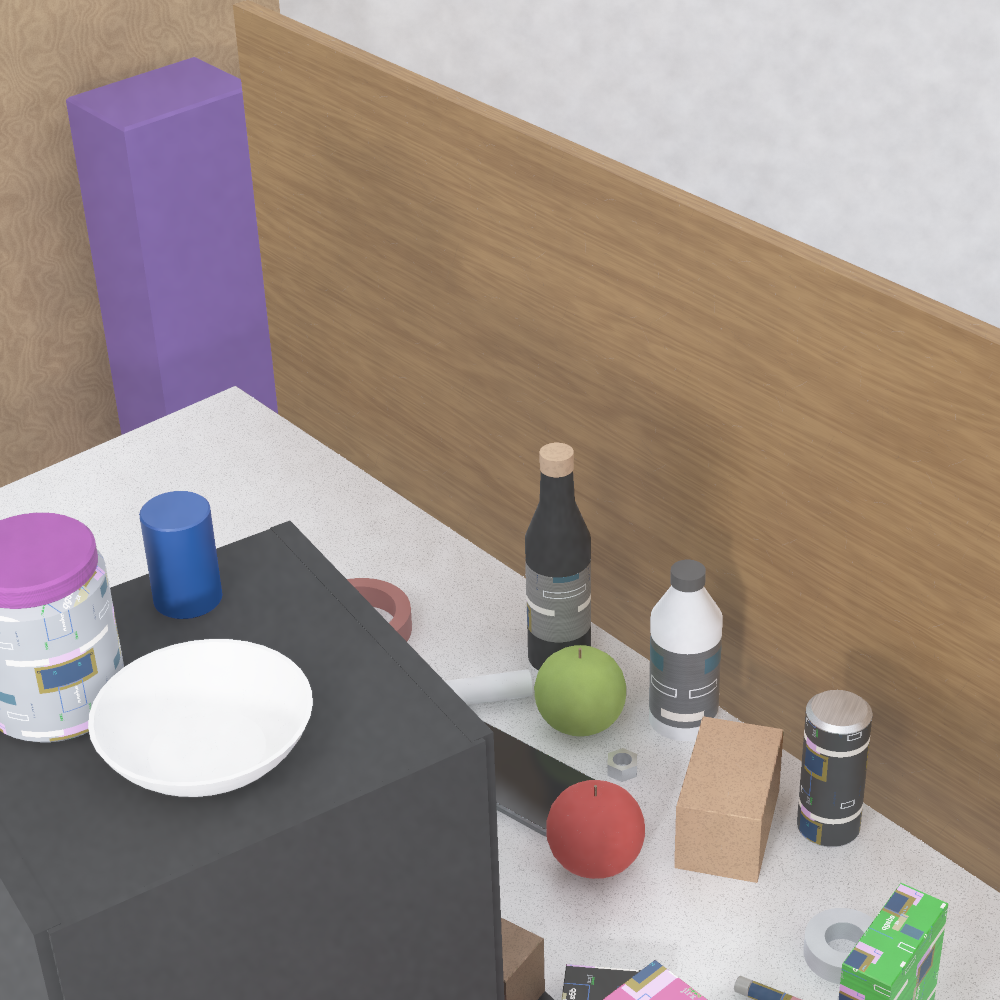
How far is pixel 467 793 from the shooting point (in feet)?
3.815

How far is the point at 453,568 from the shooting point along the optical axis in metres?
1.952

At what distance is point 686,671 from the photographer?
168.3 centimetres

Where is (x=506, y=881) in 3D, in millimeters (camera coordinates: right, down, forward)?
(5, 315, 1594)

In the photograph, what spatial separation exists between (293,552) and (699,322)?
512mm

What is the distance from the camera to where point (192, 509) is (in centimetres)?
123.1

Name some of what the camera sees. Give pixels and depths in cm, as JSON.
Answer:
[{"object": "can", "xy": [834, 768], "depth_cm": 156.0}, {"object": "bowl", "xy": [201, 716], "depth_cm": 116.8}]

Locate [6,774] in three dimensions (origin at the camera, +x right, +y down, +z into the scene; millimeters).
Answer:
(-291, 162, 1137)

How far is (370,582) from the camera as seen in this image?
1896mm

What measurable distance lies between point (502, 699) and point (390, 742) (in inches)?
24.68

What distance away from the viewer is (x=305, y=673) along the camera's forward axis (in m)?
1.205

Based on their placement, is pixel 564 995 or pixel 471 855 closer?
pixel 471 855

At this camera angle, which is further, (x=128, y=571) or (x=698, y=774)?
(x=128, y=571)

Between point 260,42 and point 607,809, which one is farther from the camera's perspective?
point 260,42

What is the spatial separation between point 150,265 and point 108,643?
1.445m

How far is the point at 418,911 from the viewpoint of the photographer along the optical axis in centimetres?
119.1

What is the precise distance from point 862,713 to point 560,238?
1.718 feet

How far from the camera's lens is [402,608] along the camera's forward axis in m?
1.861
